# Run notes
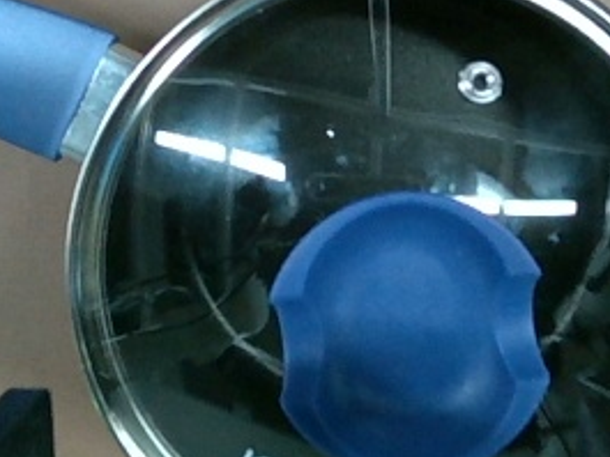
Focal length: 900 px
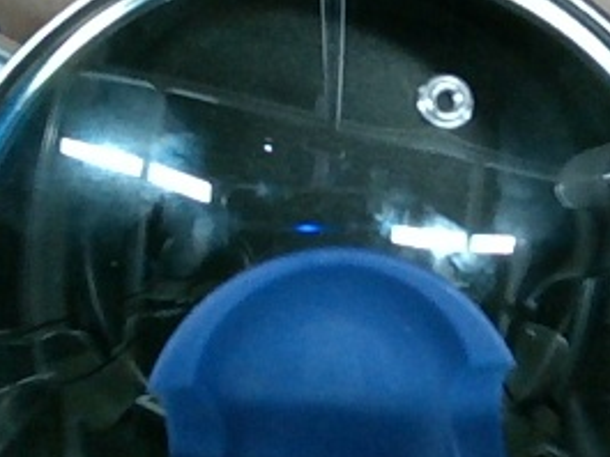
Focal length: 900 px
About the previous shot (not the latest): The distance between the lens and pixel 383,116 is 23 centimeters.
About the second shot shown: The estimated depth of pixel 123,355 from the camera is 19 centimeters.
